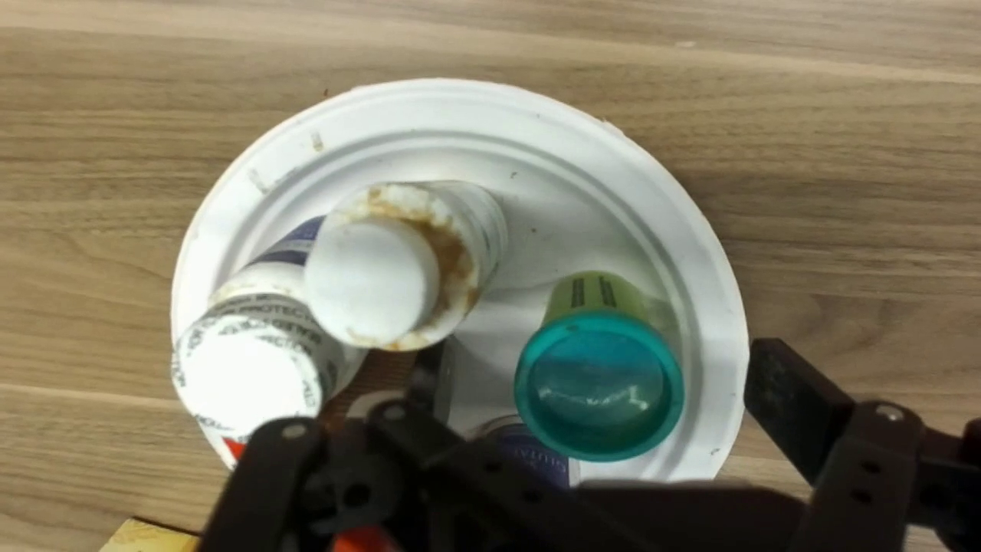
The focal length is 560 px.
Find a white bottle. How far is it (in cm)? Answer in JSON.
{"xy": [410, 244], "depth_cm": 12.5}
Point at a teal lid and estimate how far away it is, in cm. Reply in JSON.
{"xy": [598, 378], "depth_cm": 16.5}
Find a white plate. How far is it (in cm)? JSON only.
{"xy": [601, 213], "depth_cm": 19.8}
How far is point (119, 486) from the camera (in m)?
0.28
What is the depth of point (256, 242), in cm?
20.2
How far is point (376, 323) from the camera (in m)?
0.13
